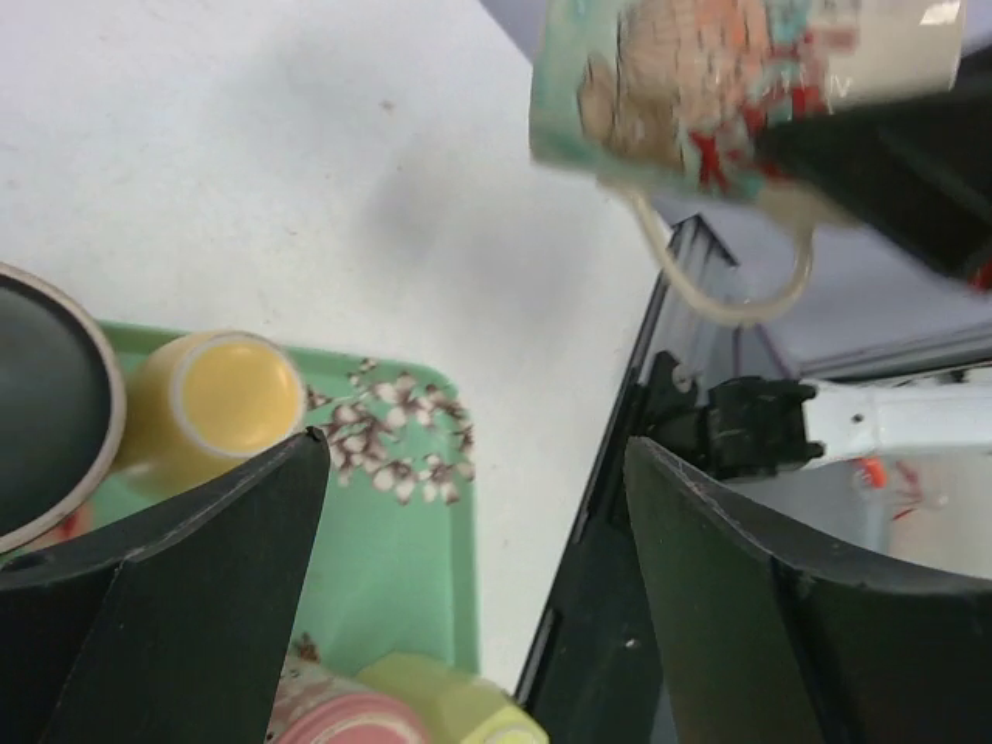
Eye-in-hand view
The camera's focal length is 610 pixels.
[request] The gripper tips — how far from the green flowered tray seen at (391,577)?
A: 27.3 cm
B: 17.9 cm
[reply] A
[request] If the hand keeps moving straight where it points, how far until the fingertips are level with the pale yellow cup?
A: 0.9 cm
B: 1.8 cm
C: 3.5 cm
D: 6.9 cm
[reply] D
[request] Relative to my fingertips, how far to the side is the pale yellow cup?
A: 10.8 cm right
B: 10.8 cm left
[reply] B
